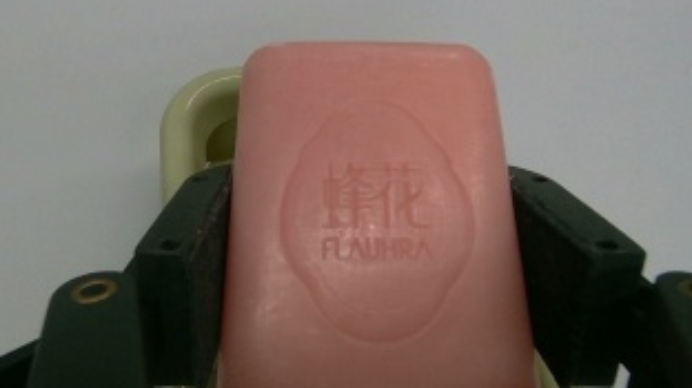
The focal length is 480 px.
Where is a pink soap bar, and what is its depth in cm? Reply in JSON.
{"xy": [375, 338], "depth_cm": 7.4}
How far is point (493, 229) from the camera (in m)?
0.082
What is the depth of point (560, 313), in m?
0.075
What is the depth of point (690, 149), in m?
0.170
